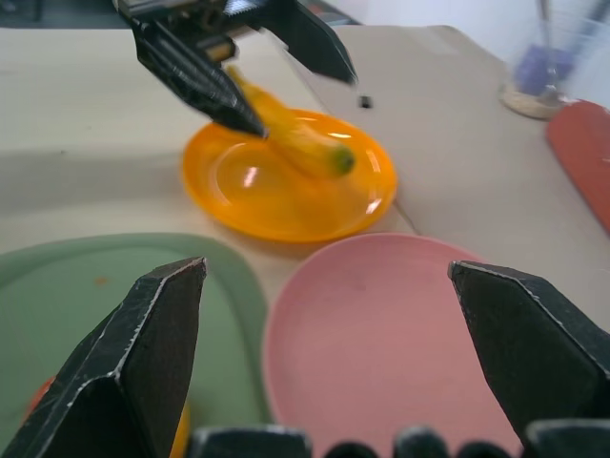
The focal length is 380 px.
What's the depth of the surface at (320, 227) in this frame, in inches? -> 12.4
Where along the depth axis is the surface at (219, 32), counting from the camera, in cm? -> 22.1
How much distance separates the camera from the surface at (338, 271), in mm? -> 278
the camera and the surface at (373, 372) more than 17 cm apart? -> Yes
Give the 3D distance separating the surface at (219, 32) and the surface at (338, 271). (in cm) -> 17.5
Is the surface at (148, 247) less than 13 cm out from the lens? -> No
